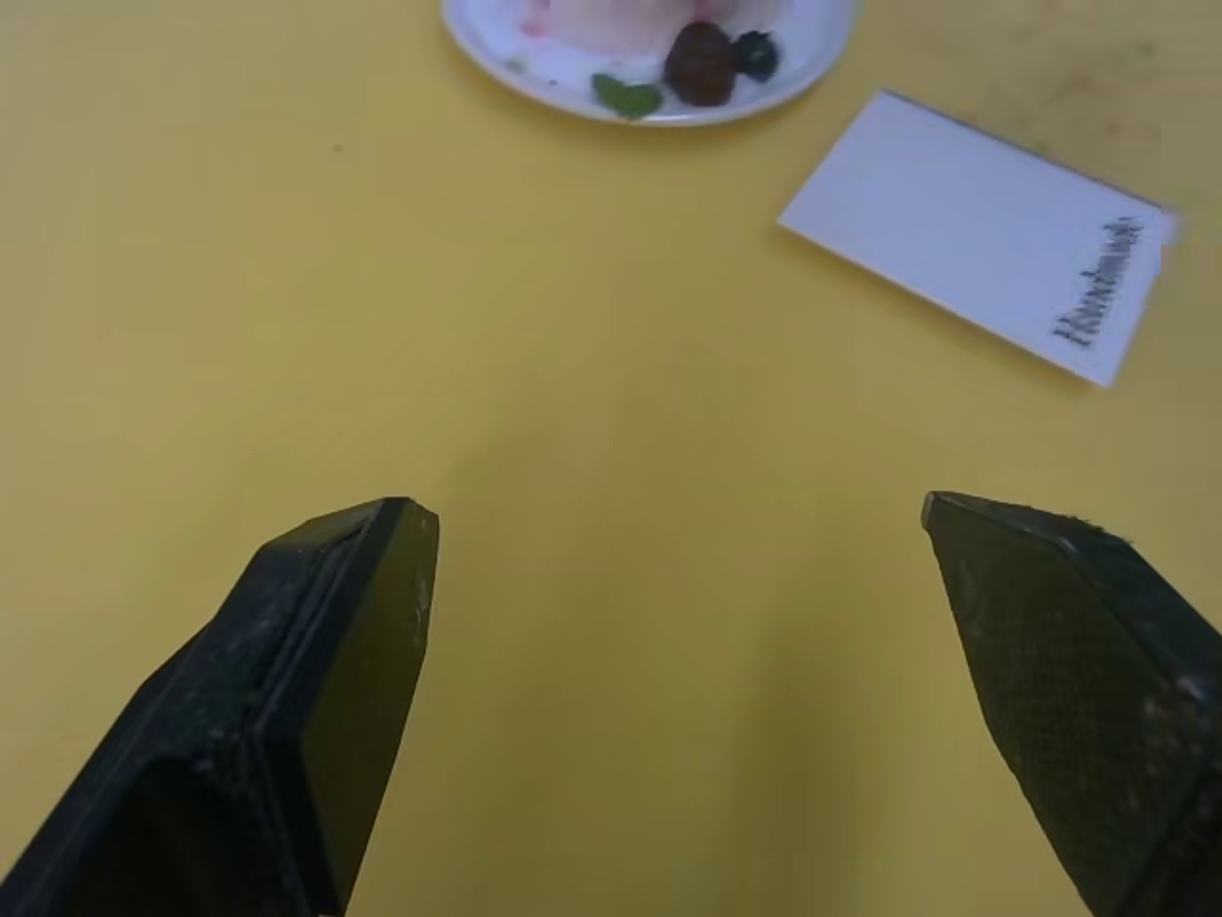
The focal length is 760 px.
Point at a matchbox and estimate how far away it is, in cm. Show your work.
Position in the image: (974, 228)
Endpoints: (833, 148), (1143, 304)
Span in pixels = √((1143 − 833)² + (304 − 148)²) = 347 px
Real span ≈ 8.9 cm
Depth = focal length × real span ÷ span in pixels = 760 × 8.9 ÷ 347 = 19.5 cm
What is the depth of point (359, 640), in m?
0.07
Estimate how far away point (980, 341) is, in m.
0.19
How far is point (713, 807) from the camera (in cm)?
12.5
